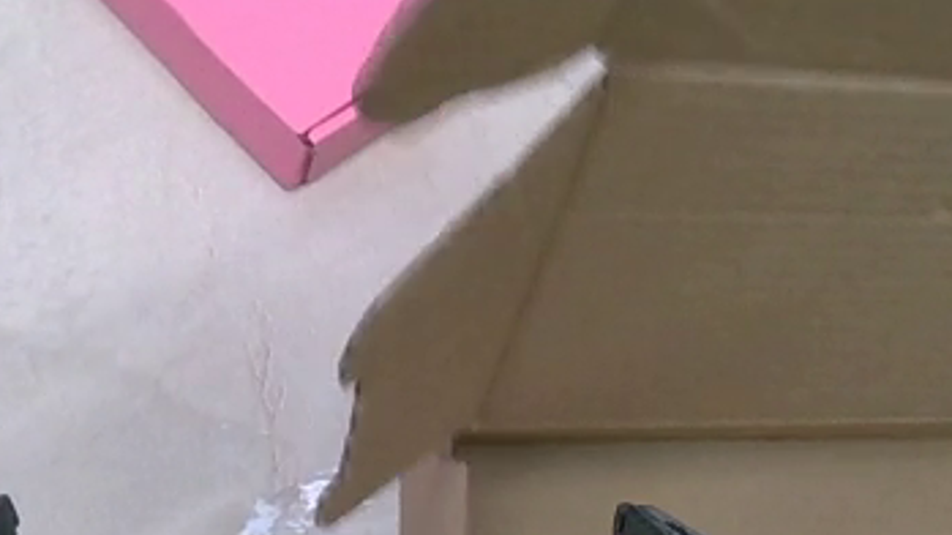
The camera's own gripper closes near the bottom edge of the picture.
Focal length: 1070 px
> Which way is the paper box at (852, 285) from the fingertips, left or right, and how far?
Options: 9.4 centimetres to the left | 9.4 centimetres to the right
9.4 centimetres to the right
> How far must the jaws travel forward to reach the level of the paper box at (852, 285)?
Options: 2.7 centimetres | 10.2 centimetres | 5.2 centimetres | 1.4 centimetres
5.2 centimetres
